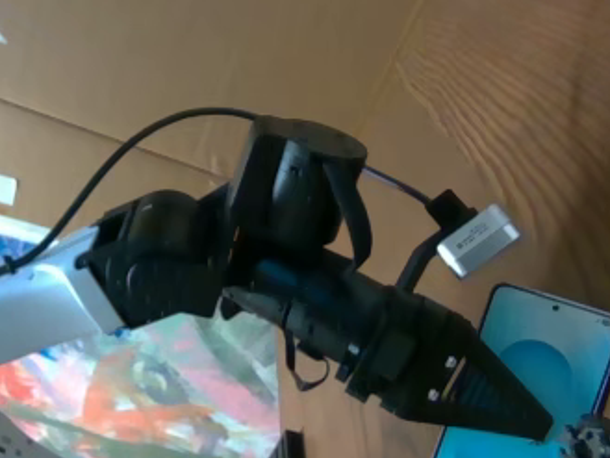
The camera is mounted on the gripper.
- Could you figure out which of the surface at (588,299) and the surface at (492,121) is farther away?
- the surface at (492,121)
- If I drew a straight line from the surface at (588,299) to the surface at (429,13), how long would it be?
- roughly 537 millimetres
- Give me the range from the camera to the surface at (271,21).
- roughly 841 millimetres
